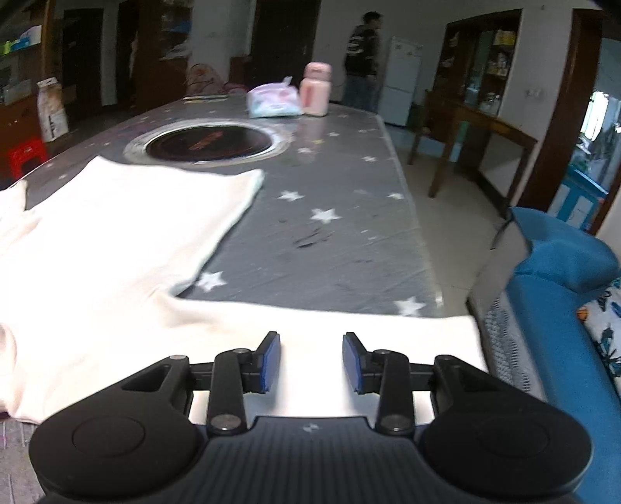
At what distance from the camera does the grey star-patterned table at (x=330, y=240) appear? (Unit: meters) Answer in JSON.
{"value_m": 0.271}
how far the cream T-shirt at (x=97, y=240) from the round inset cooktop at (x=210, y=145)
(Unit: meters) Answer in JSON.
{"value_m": 0.298}
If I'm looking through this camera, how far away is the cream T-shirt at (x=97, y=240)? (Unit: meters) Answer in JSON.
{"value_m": 0.219}
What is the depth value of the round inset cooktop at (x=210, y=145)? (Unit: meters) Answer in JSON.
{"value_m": 0.450}
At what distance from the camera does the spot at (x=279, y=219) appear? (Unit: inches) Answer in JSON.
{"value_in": 11.3}
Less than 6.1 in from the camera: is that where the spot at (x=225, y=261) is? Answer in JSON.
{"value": false}
